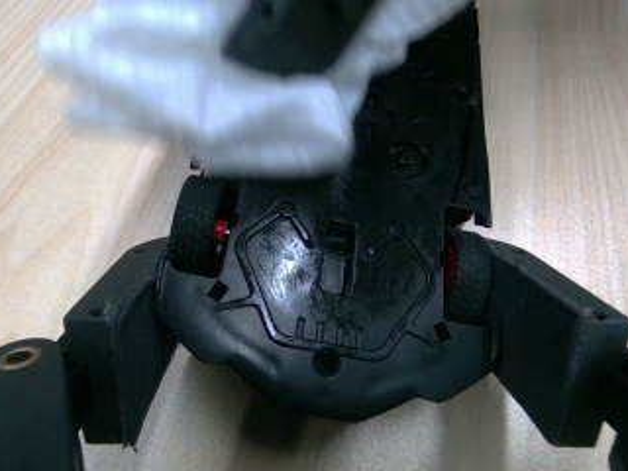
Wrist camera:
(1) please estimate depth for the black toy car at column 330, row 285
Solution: Approx. 77 mm
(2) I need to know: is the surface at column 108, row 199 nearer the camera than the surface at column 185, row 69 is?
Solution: Nope
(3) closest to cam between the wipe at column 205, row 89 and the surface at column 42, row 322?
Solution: The wipe at column 205, row 89
